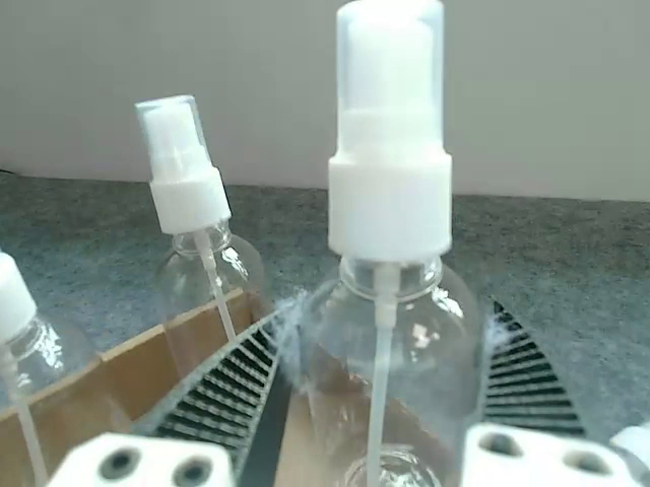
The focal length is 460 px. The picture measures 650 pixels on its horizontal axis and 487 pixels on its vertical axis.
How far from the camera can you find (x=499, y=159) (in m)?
0.358

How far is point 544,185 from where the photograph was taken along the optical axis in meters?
0.363

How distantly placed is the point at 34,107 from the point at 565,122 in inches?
17.37

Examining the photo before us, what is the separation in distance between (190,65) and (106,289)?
185 mm

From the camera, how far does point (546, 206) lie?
0.354 m

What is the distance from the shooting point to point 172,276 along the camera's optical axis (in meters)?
0.158

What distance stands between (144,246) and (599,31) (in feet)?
1.127

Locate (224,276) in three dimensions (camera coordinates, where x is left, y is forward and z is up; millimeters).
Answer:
(34, 158, -12)

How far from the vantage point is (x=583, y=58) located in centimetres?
30.8

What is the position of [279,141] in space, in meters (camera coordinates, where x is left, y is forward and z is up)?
(0.037, 0.384, 0.085)

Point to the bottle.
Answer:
(392, 355)

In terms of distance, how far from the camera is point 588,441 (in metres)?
0.073

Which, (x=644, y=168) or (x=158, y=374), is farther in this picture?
(x=644, y=168)

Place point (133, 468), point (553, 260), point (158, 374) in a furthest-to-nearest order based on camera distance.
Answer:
point (553, 260), point (158, 374), point (133, 468)

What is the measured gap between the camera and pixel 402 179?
78 millimetres

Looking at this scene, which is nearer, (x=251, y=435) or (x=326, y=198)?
(x=251, y=435)

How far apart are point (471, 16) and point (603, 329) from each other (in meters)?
0.211

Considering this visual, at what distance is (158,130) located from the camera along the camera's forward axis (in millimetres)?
139
